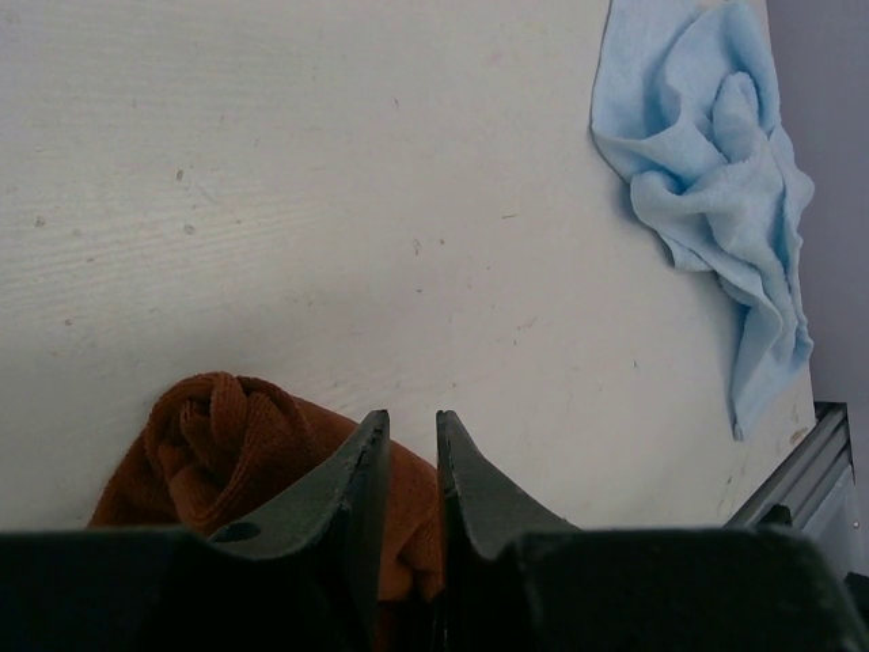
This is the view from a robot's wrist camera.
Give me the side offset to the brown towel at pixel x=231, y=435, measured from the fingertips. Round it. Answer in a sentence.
I need to move sideways to line up with the brown towel at pixel x=231, y=435, and the move is 0.05 m left.
